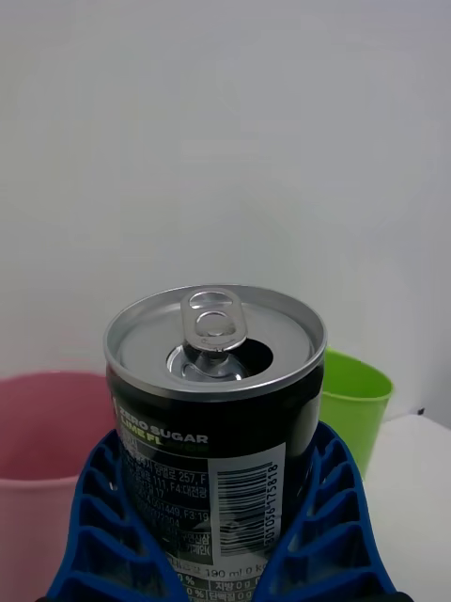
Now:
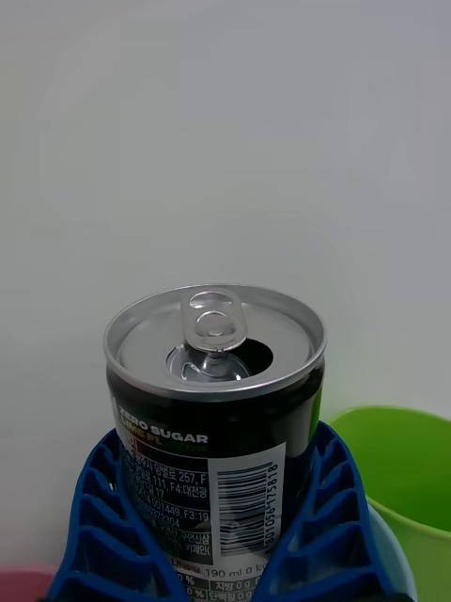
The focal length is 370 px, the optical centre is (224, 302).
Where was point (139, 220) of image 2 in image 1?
[179, 194]
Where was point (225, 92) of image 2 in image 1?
[237, 130]
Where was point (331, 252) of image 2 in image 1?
[292, 236]
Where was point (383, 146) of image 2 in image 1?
[334, 174]
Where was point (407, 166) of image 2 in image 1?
[351, 189]
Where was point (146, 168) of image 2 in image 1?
[187, 166]
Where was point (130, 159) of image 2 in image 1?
[179, 160]
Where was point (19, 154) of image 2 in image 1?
[124, 149]
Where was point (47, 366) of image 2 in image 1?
[119, 266]
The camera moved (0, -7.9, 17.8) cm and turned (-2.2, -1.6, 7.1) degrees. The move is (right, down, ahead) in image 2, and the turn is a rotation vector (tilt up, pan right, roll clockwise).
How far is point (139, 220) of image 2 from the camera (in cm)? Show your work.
Match in image 1: (179, 194)
Lens distortion: small
Without the rotation = (179, 194) rotated by (2.2, 1.6, -7.1) degrees = (175, 185)
Disparity in x = 175 − 139 = 36 px
Pixels from centre = 175 − 224 = -49 px
Depth = (focal length × move right − pixels from centre × move ahead) / disparity = (370 × 0 − (-49) × 17.8) / 36 = (0 − (-872.2)) / 36 = 872.2 / 36 = 24.2 cm
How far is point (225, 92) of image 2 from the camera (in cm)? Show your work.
Match in image 1: (237, 130)
Lens distortion: small
Without the rotation = (237, 130) rotated by (2.2, 1.6, -7.1) degrees = (225, 111)
Disparity in y = 111 − 92 = 19 px
Pixels from centre = 111 − 302 = -191 px
Depth = (focal length × move down − pixels from centre × move ahead) / disparity = (370 × (-7.9) − (-191) × 17.8) / 19 = (-2923 − (-3399.8)) / 19 = 476.8 / 19 = 25.1 cm
